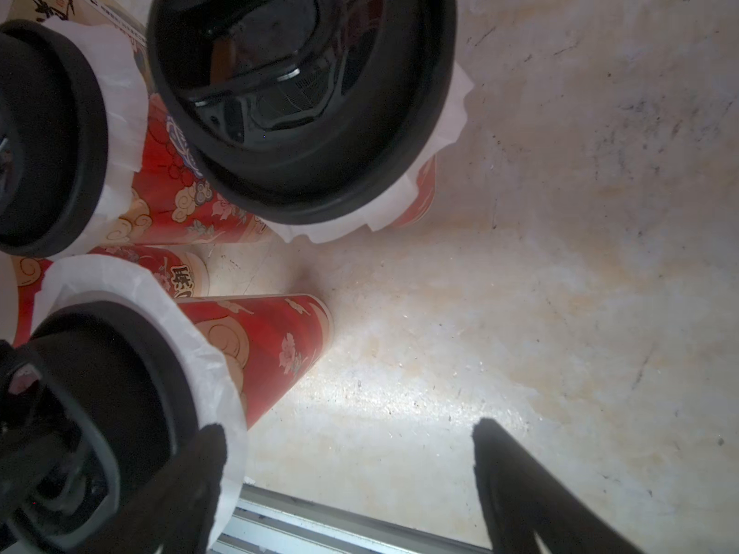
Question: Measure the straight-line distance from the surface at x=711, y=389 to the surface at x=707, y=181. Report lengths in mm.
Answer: Approximately 122 millimeters

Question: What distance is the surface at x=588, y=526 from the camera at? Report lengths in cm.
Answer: Approximately 6.5 centimeters

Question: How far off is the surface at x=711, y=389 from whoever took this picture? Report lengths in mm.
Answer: Approximately 214 millimeters

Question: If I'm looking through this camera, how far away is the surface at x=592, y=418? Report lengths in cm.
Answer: Approximately 22.9 centimeters

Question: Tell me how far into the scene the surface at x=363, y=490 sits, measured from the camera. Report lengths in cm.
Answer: Approximately 27.1 centimeters

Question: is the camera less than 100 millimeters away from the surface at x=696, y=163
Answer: No

